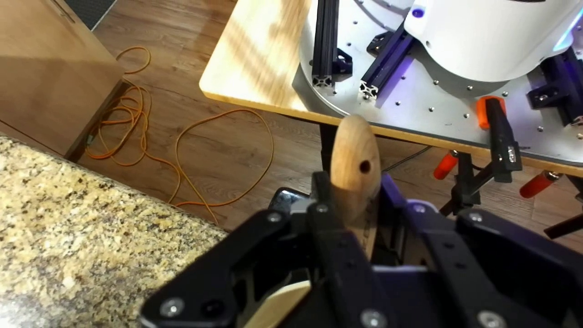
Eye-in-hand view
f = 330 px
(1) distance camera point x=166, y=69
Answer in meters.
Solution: approx. 1.64 m
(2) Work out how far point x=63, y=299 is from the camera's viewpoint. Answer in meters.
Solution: approx. 0.40 m
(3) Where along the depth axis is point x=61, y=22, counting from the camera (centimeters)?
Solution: approx. 120 cm
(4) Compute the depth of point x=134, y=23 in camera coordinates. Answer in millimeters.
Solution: approx. 1796 mm
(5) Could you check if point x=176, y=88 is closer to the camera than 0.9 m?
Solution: no
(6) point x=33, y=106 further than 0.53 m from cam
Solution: yes
